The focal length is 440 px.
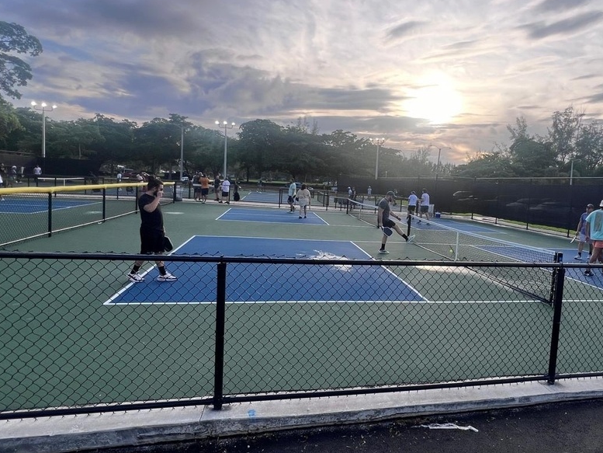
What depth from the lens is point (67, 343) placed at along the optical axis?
5424 millimetres

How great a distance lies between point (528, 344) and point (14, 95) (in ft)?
153

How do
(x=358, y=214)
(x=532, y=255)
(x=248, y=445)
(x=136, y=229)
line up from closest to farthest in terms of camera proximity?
(x=248, y=445)
(x=532, y=255)
(x=136, y=229)
(x=358, y=214)

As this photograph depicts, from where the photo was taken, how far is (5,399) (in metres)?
4.16

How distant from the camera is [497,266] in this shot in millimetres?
3639

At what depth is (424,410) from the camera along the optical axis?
3535mm

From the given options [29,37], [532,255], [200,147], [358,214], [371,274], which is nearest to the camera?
[371,274]

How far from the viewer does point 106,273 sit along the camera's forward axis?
9143 millimetres

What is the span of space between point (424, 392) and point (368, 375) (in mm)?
851

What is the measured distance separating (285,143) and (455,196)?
47.5m

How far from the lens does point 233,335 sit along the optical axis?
576 centimetres

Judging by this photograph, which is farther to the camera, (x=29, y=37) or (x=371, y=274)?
(x=29, y=37)

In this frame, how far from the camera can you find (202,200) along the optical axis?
98.4 feet

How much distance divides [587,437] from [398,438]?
149 cm

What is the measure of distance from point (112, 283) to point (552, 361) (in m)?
6.94

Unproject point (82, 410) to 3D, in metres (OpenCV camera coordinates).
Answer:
(-1.52, 1.30, 3.44)

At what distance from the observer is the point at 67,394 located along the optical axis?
421 cm

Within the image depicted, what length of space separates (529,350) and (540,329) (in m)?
0.94

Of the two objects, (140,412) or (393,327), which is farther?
(393,327)

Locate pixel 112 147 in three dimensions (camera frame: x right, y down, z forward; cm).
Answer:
(-3197, -1384, 8059)

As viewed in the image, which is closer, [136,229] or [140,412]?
[140,412]

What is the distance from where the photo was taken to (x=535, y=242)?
17095mm

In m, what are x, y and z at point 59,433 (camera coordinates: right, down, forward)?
(-1.57, 1.36, 3.23)
